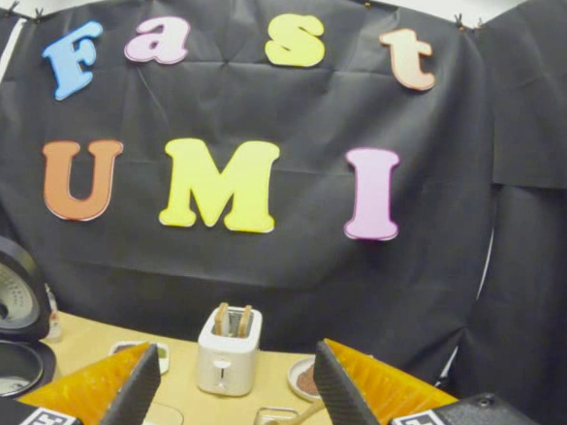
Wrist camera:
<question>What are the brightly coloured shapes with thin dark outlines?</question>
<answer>Letters</answer>
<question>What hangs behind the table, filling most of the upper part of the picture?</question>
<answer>It is a black sheet used as a backdrop.</answer>
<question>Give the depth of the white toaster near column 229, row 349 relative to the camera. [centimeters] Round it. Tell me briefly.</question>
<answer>Somewhere near 56 cm.</answer>
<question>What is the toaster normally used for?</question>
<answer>Toasting bread</answer>
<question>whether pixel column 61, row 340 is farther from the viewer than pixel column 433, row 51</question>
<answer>no</answer>
